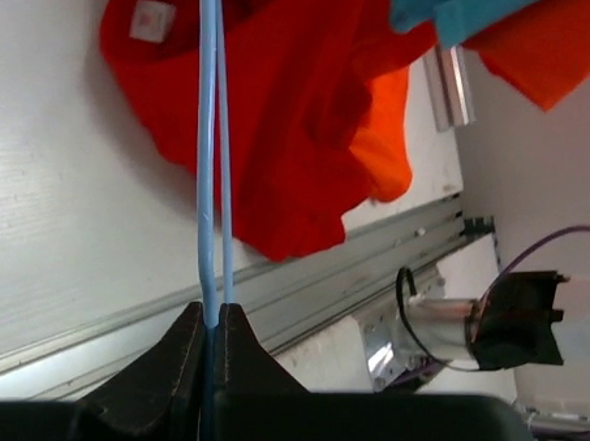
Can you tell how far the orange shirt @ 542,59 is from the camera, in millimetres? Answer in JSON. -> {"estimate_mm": 358}
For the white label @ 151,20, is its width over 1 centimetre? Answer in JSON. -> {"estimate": true}
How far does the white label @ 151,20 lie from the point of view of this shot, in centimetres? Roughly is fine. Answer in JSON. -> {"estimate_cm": 35}
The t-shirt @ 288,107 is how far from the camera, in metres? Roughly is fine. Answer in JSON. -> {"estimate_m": 0.35}
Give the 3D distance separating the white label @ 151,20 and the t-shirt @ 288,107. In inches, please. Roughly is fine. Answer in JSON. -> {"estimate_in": 4}
